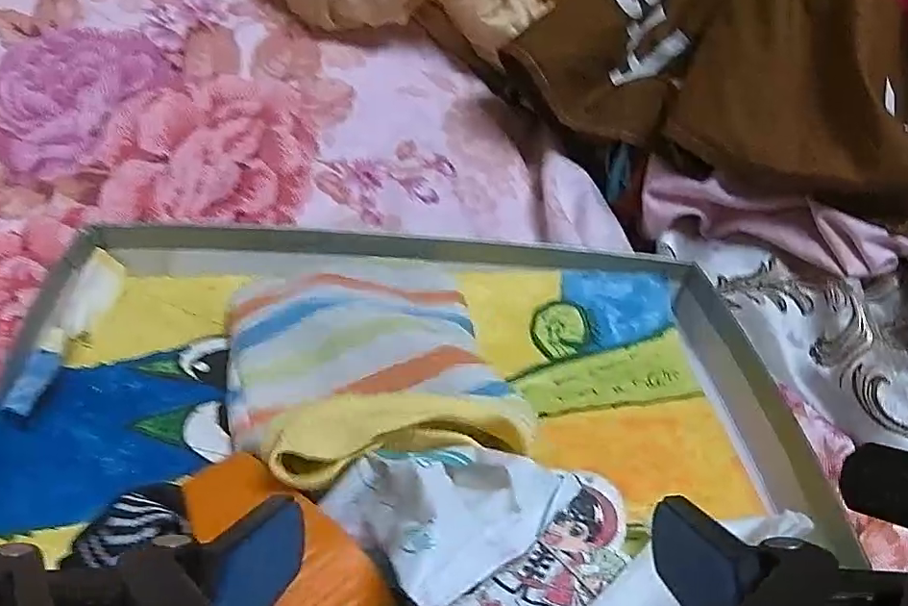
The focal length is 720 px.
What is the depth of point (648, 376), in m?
0.372
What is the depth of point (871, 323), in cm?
38.3
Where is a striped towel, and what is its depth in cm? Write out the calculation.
Location: (350, 365)
Endpoints: (229, 395), (479, 352)
Size in pixels = sqrt((479 - 229)^2 + (395 - 352)^2) = 254 px
Actual size: about 11.2 cm
Depth = focal length * actual size / size in pixels = 720 * 11.2 / 254 = 31.7 cm
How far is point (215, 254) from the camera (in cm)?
36.6
